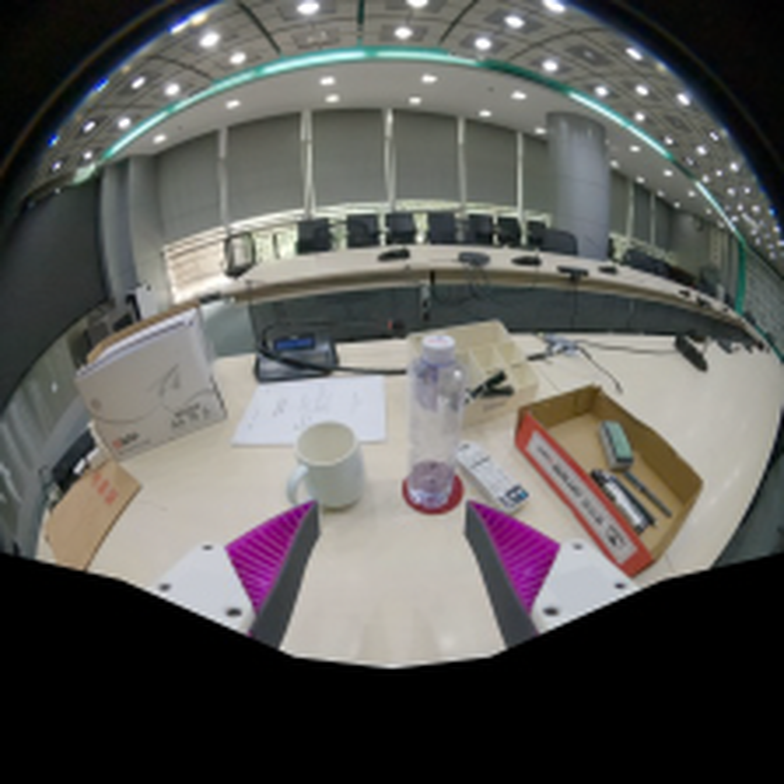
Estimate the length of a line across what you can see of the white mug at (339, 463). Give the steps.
Physical span ≈ 7.4 cm
Endpoints: (302, 463), (362, 463)
Span in pixels = 362 - 302 = 60 px
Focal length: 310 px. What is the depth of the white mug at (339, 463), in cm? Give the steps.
Depth = focal length × physical span / span in pixels = 310 × 7.4 / 60 = 38.2 cm
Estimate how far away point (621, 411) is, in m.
0.468
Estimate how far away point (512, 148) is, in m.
4.027
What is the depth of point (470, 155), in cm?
405.5
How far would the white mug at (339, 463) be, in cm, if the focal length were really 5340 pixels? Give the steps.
Depth = focal length × physical span / span in pixels = 5340 × 7.4 / 60 = 658.6 cm
